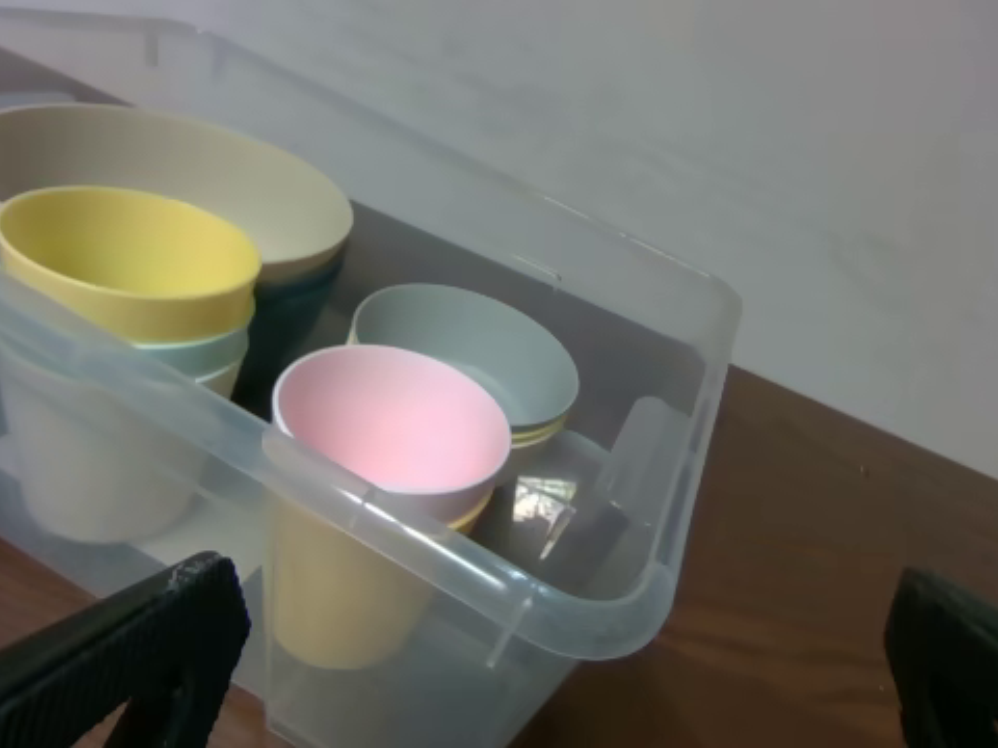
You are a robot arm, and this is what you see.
### Give me the in-plane correction for aiming the gripper at the large beige bowl at [28, 148].
(1) left by 9.7in, up by 1.5in
(2) left by 9.7in, down by 1.5in
(3) right by 9.7in, down by 1.5in
(4) right by 9.7in, up by 1.5in
(1) left by 9.7in, up by 1.5in

### Please say if the pink bowl at [379, 406] is on the left or right of the tool.
(1) left
(2) right
(1) left

### what's the forward distance to the container at [554, 603] from the fingertips along the gripper's pointing direction
(1) 2.7in
(2) 0.6in
(3) 1.2in
(3) 1.2in

### if the hand moves 20in straight ahead, does it still fall short of the large beige bowl at [28, 148]
(1) Yes
(2) No
(2) No

### Is the gripper going to be short of the pink bowl at [379, 406] even after moving 3.6in in the direction it points?
(1) Yes
(2) No
(1) Yes

